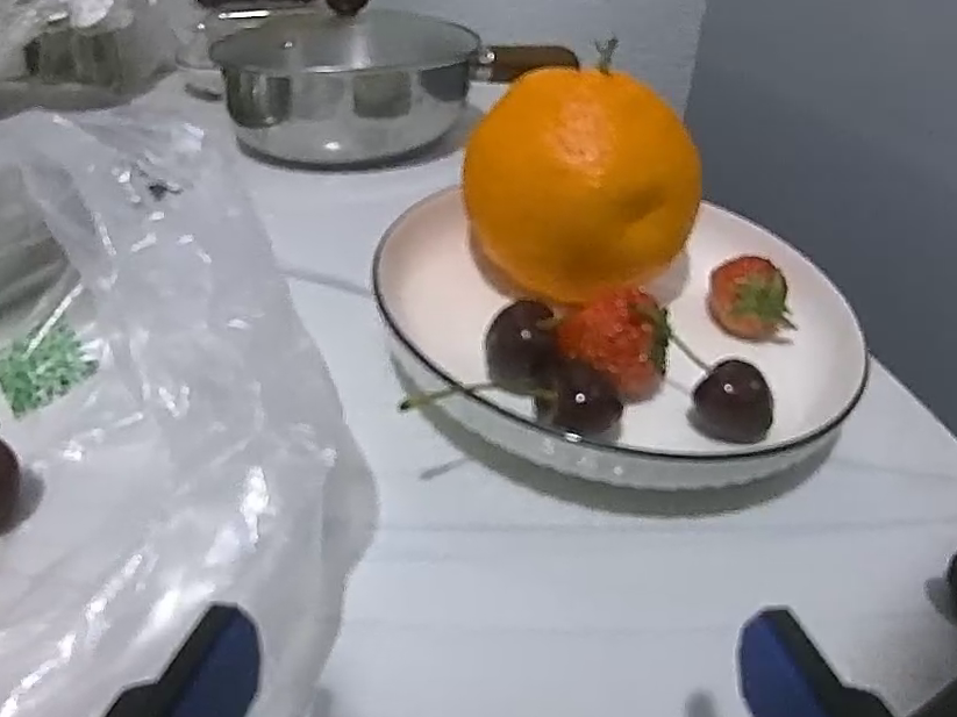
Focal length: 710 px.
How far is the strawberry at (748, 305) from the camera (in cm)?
27.2
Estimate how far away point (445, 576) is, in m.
0.19
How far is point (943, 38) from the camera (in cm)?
33.7
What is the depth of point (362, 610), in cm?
18.3
